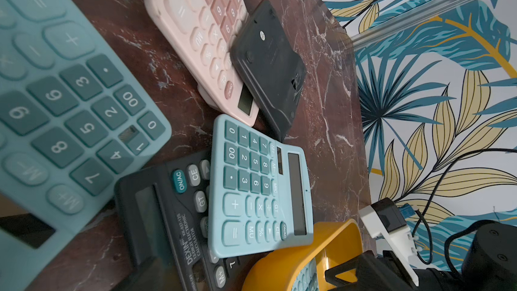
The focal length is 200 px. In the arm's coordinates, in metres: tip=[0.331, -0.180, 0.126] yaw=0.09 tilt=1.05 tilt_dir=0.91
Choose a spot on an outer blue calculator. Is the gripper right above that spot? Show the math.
Outer blue calculator: at (68, 125)
Where the gripper would land: (171, 240)
Gap right in the picture ≈ -0.064 m
Gap up in the picture ≈ 0.066 m
Picture right, in the arm's axes = (cos(yaw), sin(yaw)) = (cos(0.09), sin(0.09)) = (0.996, 0.090)
Picture up, in the arm's axes = (-sin(yaw), cos(yaw)) = (-0.090, 0.996)
Move = gap right × picture right + gap up × picture up = -0.064 × (0.996, 0.090) + 0.066 × (-0.090, 0.996) = (-0.070, 0.060) m
New position = tip + move = (0.331, -0.180) + (-0.070, 0.060) = (0.261, -0.120) m
Distance to move = √((-0.070)² + 0.060²) = 0.092 m
Lined up (within 0.02 m)? 0.092 ≥ 0.02, so no
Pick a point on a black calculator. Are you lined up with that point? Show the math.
Black calculator: at (161, 195)
Where the gripper would land: (171, 240)
Gap right in the picture ≈ -0.010 m
Gap up in the picture ≈ 0.029 m
Picture right, in the arm's axes = (cos(yaw), sin(yaw)) = (cos(0.09), sin(0.09)) = (0.996, 0.090)
Picture up, in the arm's axes = (-sin(yaw), cos(yaw)) = (-0.090, 0.996)
Move = gap right × picture right + gap up × picture up = -0.010 × (0.996, 0.090) + 0.029 × (-0.090, 0.996) = (-0.013, 0.028) m
New position = tip + move = (0.331, -0.180) + (-0.013, 0.028) = (0.318, -0.152) m
Distance to move = √((-0.013)² + 0.028²) = 0.031 m
Lined up (within 0.02 m)? 0.031 ≥ 0.02, so no
